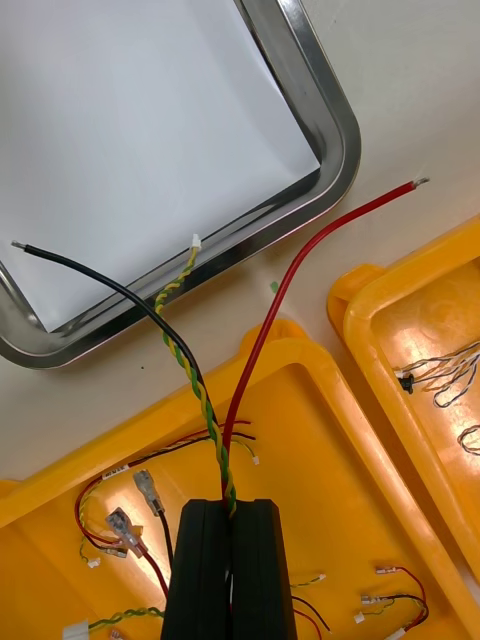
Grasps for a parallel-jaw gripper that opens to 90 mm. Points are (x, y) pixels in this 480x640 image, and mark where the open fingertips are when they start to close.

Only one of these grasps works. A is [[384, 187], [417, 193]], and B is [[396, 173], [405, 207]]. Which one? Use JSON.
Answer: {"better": "B", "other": "slips"}

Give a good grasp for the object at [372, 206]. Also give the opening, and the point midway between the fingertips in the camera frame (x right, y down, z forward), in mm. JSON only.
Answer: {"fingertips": [[334, 188], [343, 248]], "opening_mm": 36, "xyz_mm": [64, -60, 234]}

